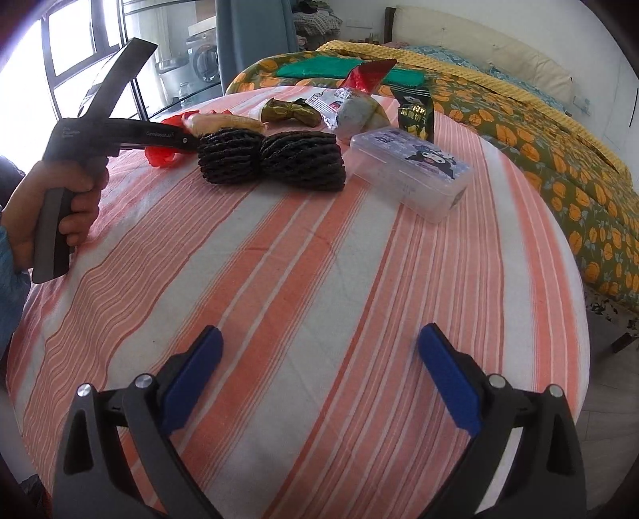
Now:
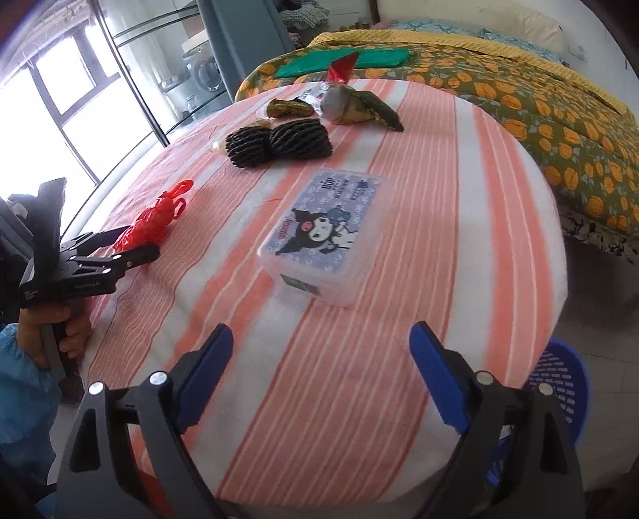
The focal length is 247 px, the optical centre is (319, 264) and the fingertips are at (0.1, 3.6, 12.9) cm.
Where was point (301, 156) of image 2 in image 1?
[303, 184]
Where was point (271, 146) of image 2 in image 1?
[262, 162]
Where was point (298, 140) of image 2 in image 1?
[302, 160]
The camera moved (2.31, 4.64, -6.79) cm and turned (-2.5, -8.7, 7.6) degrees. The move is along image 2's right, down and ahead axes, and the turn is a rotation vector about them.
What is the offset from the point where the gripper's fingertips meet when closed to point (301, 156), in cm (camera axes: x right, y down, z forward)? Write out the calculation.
Same point in image 1: (303, 184)
Lens distortion: small
Corrected for the turn = (303, 184) rotated by (2.5, 8.7, -7.6) degrees = (329, 172)
Parallax in x = 329 - 301 = 28 px
Pixels from centre = 329 - 319 = 10 px
Depth = (focal length * move right - pixels from centre * move ahead) / parallax = (247 * 2.31 - 10 * (-6.79)) / 28 = (570.57 - (-67.9)) / 28 = 638.47 / 28 = 22.8 cm
Right of the camera: about -1.7 cm
Down from the camera: about -10.7 cm
From the fingertips = (right, down, depth) - fingertips = (-1.7, -10.7, 22.8) - (0.1, 3.6, 12.9) = (-1.8, -14.3, 9.9) cm
Between the fingers? no
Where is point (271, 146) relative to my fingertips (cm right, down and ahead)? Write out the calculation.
Same point in image 1: (262, 162)
Lens distortion: too large to triangulate
Estimated depth: about 23.6 cm
Right of the camera: about -5.0 cm
Down from the camera: about -12.4 cm
From the fingertips = (right, down, depth) - fingertips = (-5.0, -12.4, 23.6) - (0.1, 3.6, 12.9) = (-5.1, -16.0, 10.7) cm
Between the fingers? no
